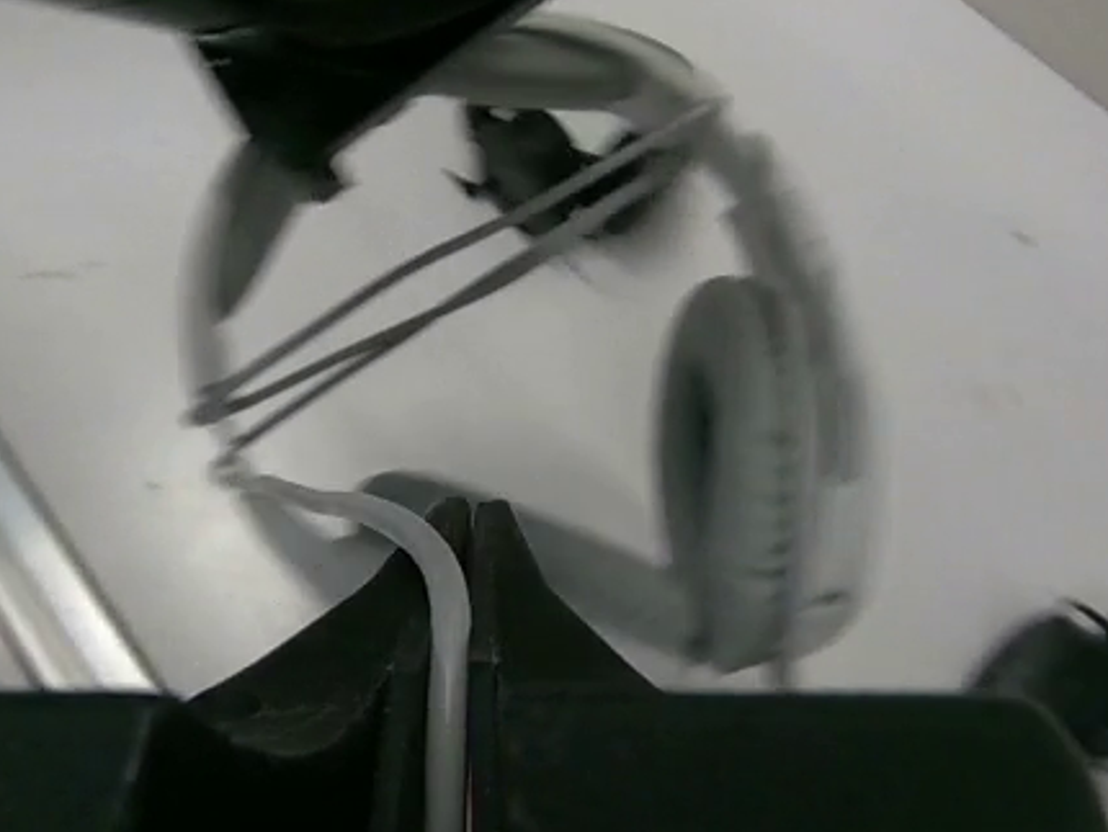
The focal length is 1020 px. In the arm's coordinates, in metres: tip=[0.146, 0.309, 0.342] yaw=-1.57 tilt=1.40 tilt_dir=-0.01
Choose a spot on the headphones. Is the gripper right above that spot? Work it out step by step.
Headphones: at (764, 439)
Going straight down, the gripper lands at: (441, 821)
Offset right in the picture ≈ 0.085 m
Offset up in the picture ≈ 0.076 m
Picture right, in the arm's axes = (cos(yaw), sin(yaw)) = (cos(-1.57), sin(-1.57)) = (0.001, -1.000)
Picture up, in the arm's axes = (-sin(yaw), cos(yaw)) = (1.000, 0.001)
Move = offset right · picture right + offset up · picture up = 0.085 · (0.001, -1.000) + 0.076 · (1.000, 0.001) = (0.076, -0.085) m
Goal = tip + move = (0.146, 0.309) + (0.076, -0.085) = (0.222, 0.224) m
Distance to move = √(0.076² + (-0.085)²) = 0.114 m
Lined up (within 0.02 m)? 0.114 ≥ 0.02, so no
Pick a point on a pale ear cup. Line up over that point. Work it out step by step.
Pale ear cup: at (730, 490)
Going straight down, the gripper lands at: (441, 821)
Offset right in the picture ≈ 0.078 m
Offset up in the picture ≈ 0.066 m
Picture right, in the arm's axes = (cos(yaw), sin(yaw)) = (cos(-1.57), sin(-1.57)) = (0.001, -1.000)
Picture up, in the arm's axes = (-sin(yaw), cos(yaw)) = (1.000, 0.001)
Move = offset right · picture right + offset up · picture up = 0.078 · (0.001, -1.000) + 0.066 · (1.000, 0.001) = (0.066, -0.078) m
Goal = tip + move = (0.146, 0.309) + (0.066, -0.078) = (0.212, 0.231) m
Distance to move = √(0.066² + (-0.078)²) = 0.102 m
Lined up to begin with (within 0.02 m)? 0.102 ≥ 0.02, so no
